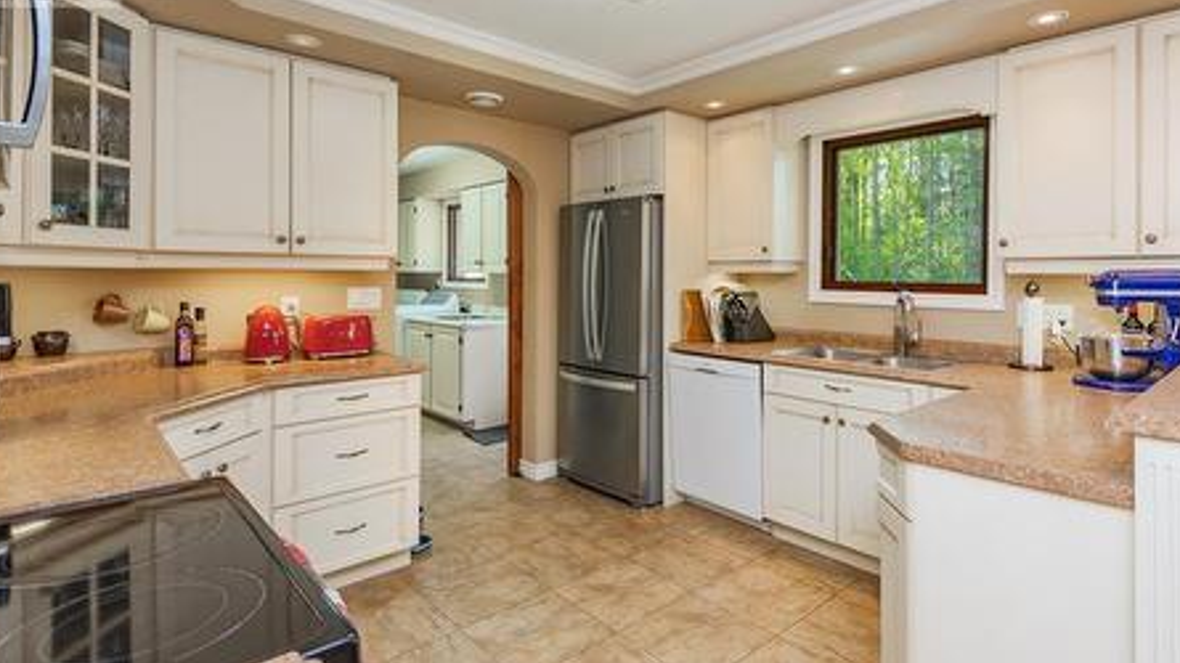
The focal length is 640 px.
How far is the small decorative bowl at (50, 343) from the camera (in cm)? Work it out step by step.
Opposite edges: (31, 343), (70, 343)
Actual size ~ 14.0 cm
Size in pixels = 70 - 31 = 39 px
Distance from the camera = focal length * actual size / size in pixels = 640 * 14.0 / 39 = 229.7 cm
